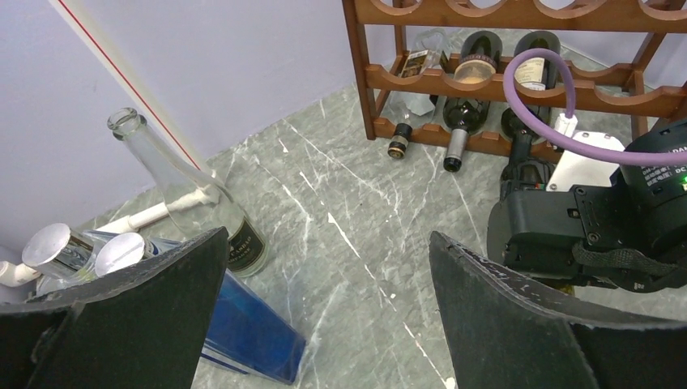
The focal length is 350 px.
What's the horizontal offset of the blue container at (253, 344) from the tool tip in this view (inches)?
left 3.1 inches

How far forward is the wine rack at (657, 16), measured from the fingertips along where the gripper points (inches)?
11.5 inches

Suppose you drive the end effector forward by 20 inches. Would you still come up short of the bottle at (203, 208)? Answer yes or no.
no

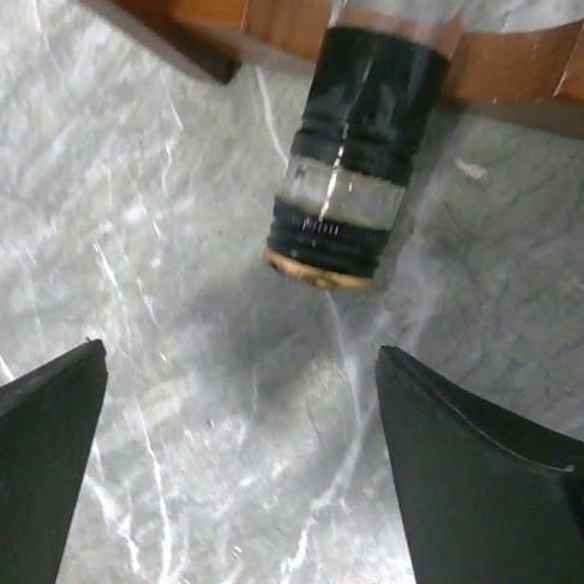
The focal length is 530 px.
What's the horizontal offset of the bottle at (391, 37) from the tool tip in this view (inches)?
right 1.3 inches

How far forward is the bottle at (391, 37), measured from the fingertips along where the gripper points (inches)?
1.2 inches

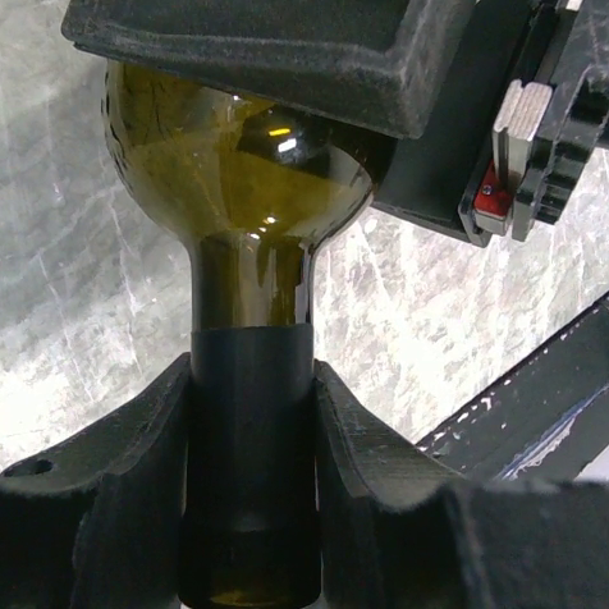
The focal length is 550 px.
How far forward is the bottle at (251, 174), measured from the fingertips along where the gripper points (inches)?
0.5 inches

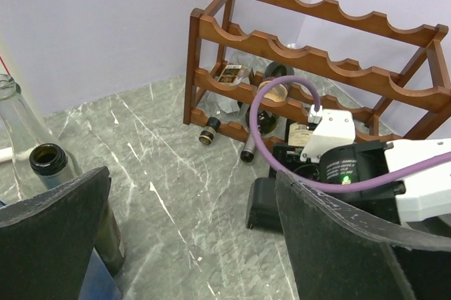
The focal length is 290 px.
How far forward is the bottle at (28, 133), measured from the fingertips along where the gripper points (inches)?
5.4 inches

